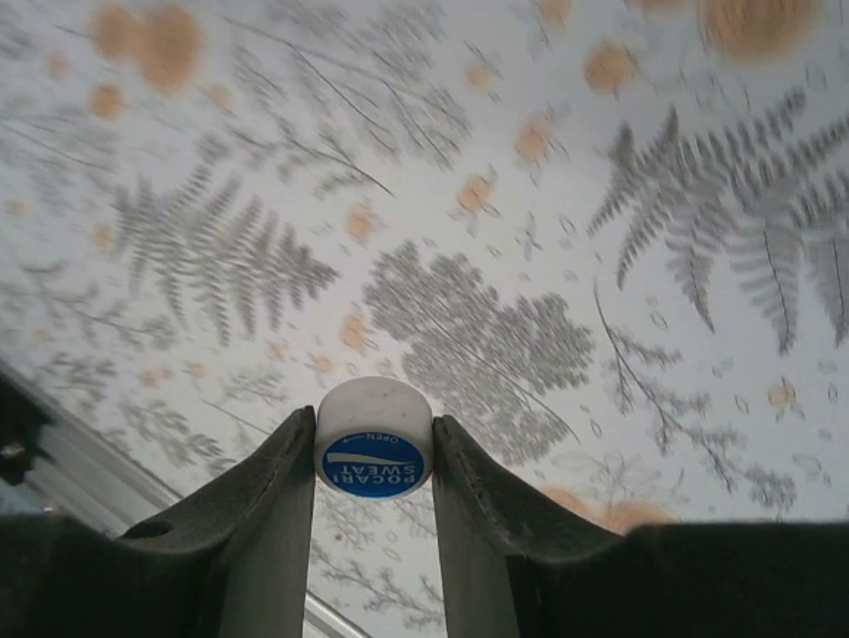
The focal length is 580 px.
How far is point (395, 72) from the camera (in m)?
0.283
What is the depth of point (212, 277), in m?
0.346
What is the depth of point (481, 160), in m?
0.277
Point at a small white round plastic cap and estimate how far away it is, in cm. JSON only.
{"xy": [373, 419], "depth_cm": 13.2}
